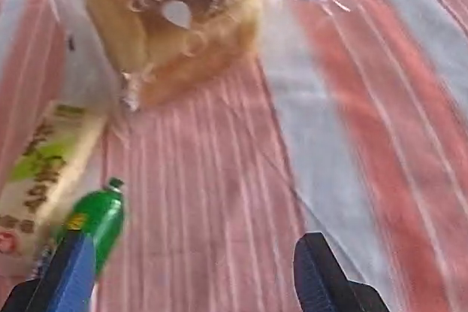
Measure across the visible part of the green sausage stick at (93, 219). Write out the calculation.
Physical size: about 2.2 cm
Edge pixels: (72, 209), (121, 234)
Apparent size = sqrt((121 - 72)^2 + (234 - 209)^2) = 55 px
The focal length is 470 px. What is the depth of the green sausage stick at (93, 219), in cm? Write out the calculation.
Distance = focal length * physical size / apparent size = 470 * 2.2 / 55 = 18.8 cm
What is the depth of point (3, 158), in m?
0.242
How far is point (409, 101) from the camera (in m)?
0.191
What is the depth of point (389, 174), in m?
0.172
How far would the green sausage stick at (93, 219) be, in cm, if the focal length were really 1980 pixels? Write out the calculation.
Distance = focal length * physical size / apparent size = 1980 * 2.2 / 55 = 79.2 cm
